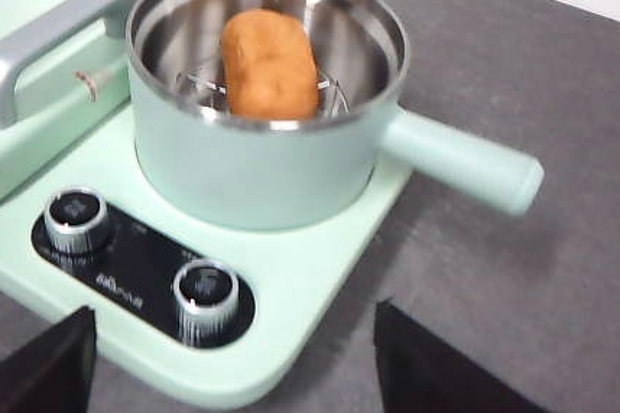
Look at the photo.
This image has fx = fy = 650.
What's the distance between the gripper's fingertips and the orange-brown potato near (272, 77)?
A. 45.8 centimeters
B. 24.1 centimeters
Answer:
B
